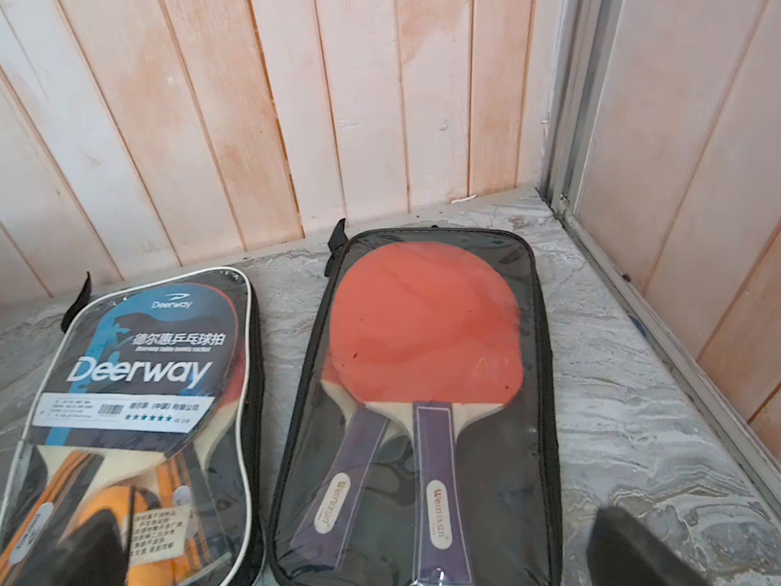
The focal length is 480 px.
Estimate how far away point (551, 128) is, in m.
0.50
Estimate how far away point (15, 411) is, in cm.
41.3
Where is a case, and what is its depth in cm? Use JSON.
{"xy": [415, 536], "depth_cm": 27.8}
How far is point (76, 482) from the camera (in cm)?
32.6
